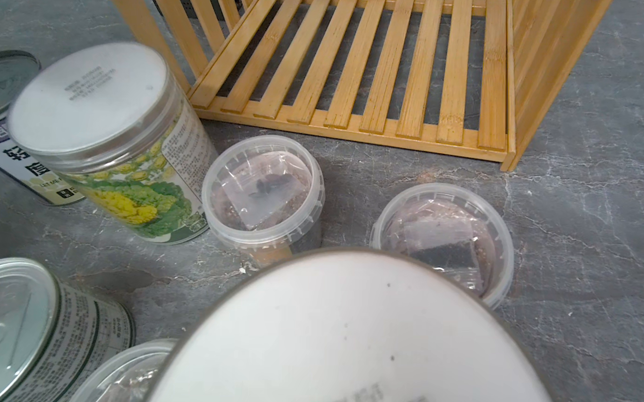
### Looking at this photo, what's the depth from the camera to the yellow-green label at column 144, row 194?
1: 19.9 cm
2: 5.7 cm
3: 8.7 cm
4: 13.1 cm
1: 19.9 cm

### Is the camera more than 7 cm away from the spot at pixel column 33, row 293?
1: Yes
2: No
1: Yes

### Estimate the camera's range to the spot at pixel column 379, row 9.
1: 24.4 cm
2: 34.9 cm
2: 34.9 cm

